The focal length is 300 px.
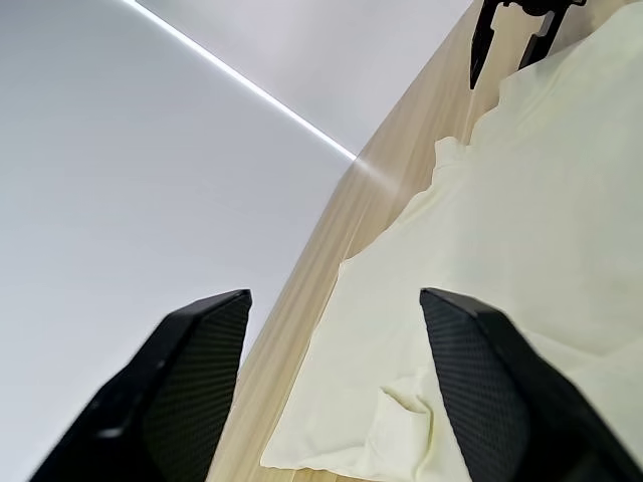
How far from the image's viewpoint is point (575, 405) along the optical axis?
0.05 meters

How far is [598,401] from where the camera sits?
0.13 m

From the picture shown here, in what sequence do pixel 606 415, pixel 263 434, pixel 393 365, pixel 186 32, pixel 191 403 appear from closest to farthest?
pixel 191 403 → pixel 606 415 → pixel 393 365 → pixel 263 434 → pixel 186 32

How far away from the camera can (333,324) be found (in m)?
0.42

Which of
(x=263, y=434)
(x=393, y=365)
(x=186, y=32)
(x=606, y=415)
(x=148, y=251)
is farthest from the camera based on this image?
(x=186, y=32)

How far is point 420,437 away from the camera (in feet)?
0.65

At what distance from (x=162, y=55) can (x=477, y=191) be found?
0.94 metres

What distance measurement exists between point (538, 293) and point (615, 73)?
178 mm

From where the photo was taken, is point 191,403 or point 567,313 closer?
point 191,403

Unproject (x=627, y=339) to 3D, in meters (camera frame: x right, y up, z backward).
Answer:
(0.136, -0.036, -0.136)

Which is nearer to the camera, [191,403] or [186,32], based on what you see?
[191,403]

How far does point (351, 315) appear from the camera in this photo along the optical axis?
0.40 m

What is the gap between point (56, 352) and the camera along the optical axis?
1.665 ft

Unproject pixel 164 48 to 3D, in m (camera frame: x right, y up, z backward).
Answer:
(-0.442, 0.583, -0.833)

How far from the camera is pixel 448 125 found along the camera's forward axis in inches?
17.37

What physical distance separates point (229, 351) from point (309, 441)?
0.28m

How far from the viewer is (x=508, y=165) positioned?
267 mm

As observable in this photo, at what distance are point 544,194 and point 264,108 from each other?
862mm

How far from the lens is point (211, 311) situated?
0.07m

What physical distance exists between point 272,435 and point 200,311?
1.254ft

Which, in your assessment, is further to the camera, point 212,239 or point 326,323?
point 212,239

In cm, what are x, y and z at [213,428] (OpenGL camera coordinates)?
(-2.7, -4.1, -7.5)

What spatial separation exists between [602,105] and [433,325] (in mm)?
240
